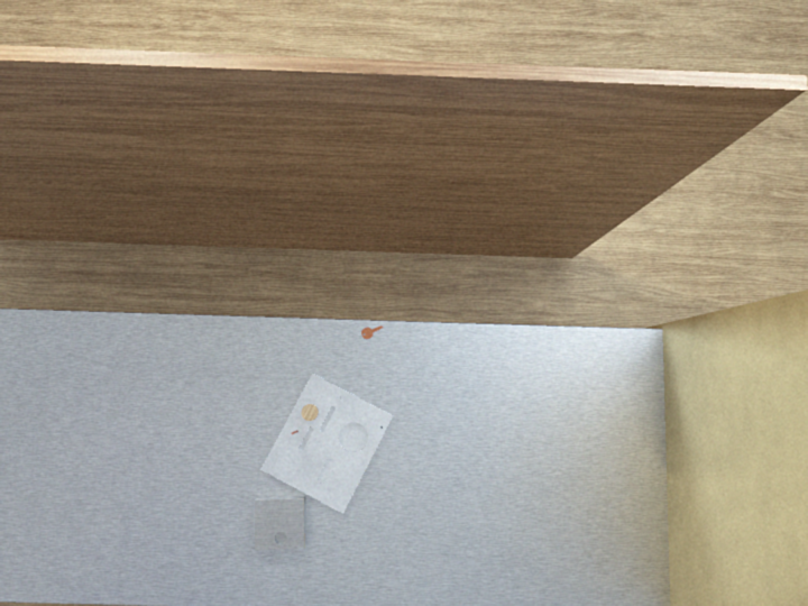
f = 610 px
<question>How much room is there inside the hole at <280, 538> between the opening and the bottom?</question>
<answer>0.9 centimetres.</answer>
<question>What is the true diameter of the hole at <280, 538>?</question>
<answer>2.2 centimetres.</answer>
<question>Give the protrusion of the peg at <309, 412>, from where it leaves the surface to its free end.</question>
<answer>0.8 centimetres.</answer>
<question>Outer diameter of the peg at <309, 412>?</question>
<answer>3.1 centimetres.</answer>
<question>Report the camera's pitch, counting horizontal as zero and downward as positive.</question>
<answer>82 deg.</answer>
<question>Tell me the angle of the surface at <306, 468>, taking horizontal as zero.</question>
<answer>0 deg.</answer>
